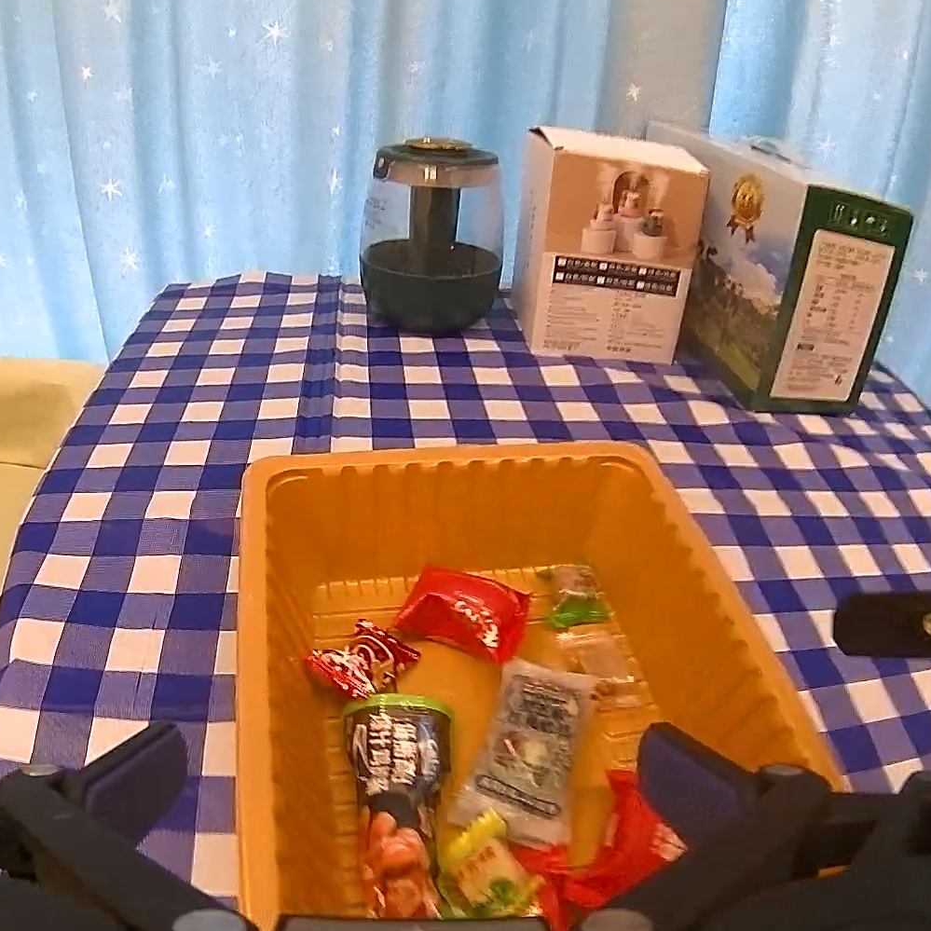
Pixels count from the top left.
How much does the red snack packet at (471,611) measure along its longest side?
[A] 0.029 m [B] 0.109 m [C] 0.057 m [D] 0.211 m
C
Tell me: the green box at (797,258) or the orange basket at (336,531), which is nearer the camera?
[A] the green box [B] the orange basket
B
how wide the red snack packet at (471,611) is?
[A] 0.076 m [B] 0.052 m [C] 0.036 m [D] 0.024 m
C
